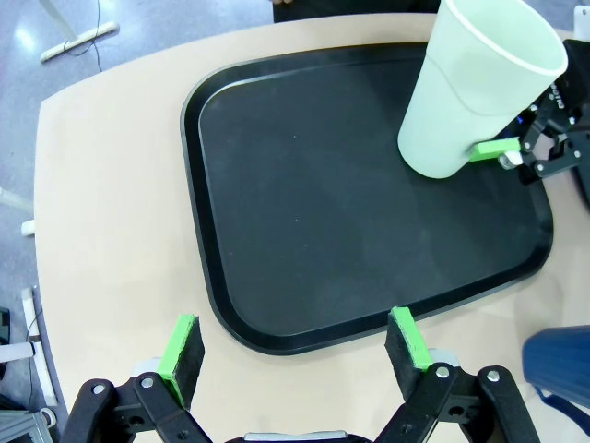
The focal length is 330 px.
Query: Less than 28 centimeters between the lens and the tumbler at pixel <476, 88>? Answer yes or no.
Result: yes
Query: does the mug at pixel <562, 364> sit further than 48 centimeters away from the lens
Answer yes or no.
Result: no
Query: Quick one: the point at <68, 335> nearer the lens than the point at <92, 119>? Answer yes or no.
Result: yes
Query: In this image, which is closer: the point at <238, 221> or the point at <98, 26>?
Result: the point at <238, 221>
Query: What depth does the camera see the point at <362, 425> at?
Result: ~25.1 centimeters
